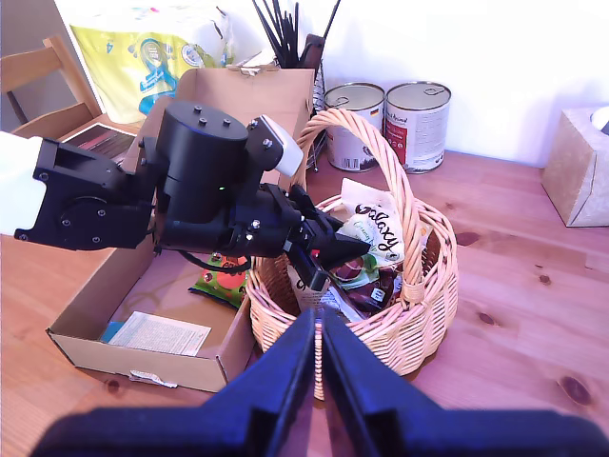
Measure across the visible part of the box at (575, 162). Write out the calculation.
True span ≈ 15.7 cm
Edges: (575, 109), (575, 226)
Span in the image = 226 − 109 = 117 px
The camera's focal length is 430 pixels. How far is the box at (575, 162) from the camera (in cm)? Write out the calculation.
Depth = focal length × true span / span in the image = 430 × 15.7 / 117 = 57.7 cm
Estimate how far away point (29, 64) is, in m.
0.924
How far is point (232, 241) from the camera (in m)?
0.350
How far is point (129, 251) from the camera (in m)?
0.559
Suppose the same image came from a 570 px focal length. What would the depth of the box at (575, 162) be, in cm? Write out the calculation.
Depth = focal length × true span / span in the image = 570 × 15.7 / 117 = 76.5 cm
